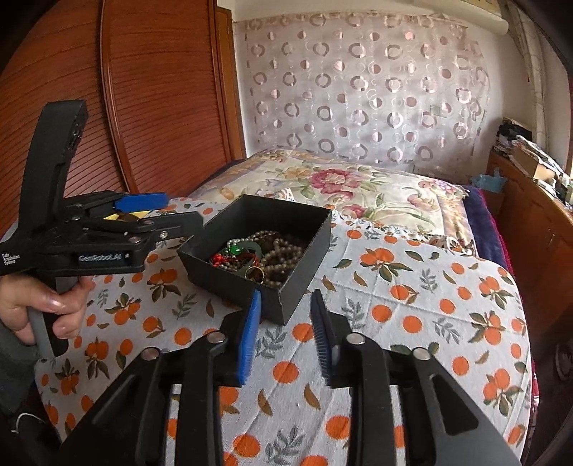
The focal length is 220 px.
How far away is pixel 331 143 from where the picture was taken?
6.293ft

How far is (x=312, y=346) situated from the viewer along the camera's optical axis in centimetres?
18.0

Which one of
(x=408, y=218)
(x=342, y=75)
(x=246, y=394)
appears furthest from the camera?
(x=342, y=75)

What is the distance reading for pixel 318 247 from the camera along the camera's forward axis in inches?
9.01

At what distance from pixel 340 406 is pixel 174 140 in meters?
1.17

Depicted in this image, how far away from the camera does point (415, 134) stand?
1.51 metres

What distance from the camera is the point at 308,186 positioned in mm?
1056

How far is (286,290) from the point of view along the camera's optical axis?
0.17 meters

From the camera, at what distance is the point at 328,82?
1554 mm

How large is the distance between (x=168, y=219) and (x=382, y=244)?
253 millimetres

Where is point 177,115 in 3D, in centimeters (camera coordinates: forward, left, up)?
(87.2, 54.1, 63.1)

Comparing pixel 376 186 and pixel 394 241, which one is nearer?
pixel 394 241

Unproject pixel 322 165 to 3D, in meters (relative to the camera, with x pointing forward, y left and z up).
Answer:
(1.262, -0.225, 0.457)

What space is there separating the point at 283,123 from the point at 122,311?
2177 mm

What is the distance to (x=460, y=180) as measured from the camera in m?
1.49

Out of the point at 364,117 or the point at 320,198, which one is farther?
the point at 364,117

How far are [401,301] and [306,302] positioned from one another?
4.03 inches

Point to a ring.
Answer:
(255,273)
